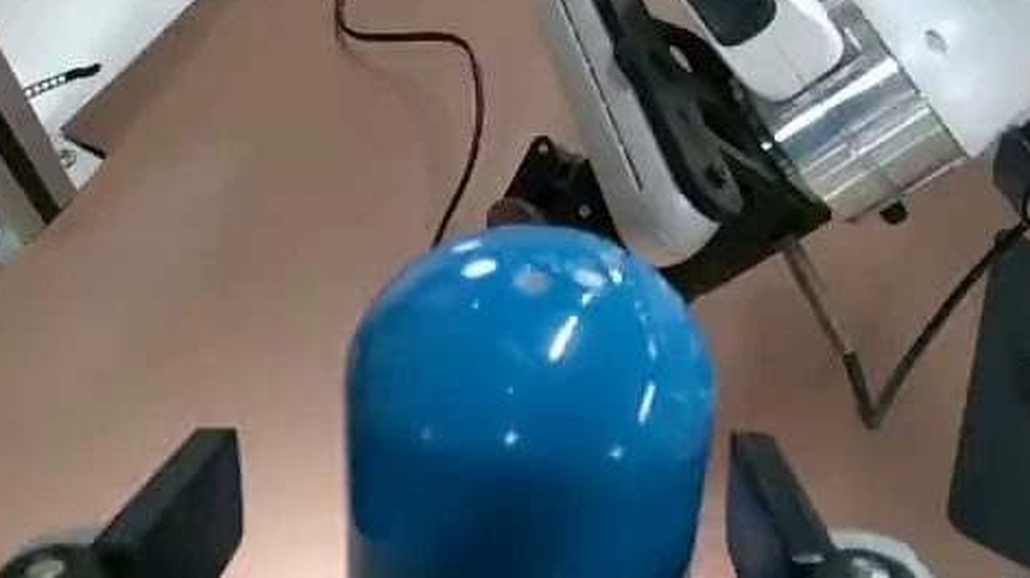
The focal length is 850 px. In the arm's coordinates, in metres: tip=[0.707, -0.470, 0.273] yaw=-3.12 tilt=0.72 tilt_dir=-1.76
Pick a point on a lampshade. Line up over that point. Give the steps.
Lampshade: pixel (531, 376)
Where the gripper would land: (489, 445)
Error right in the picture ~ -0.001 m
Error up in the picture ~ -0.006 m (as if seen from straight overhead; perspective puts the point's pixel above the landing spot)
Picture right, in the arm's axes = (cos(yaw), sin(yaw)) = (cos(-3.12), sin(-3.12)) = (-1.000, -0.022)
Picture up, in the arm's axes = (-sin(yaw), cos(yaw)) = (0.022, -1.000)
Move = error right * picture right + error up * picture up = -0.001 * (-1.000, -0.022) + (-0.006) * (0.022, -1.000) = (0.001, 0.006) m
New position = tip + move = (0.707, -0.470) + (0.001, 0.006) = (0.708, -0.464) m
Distance to move = sqrt(0.001**2 + 0.006**2) = 0.006 m
Lined up to begin with (within 0.02 m)? 0.006 < 0.02, so yes
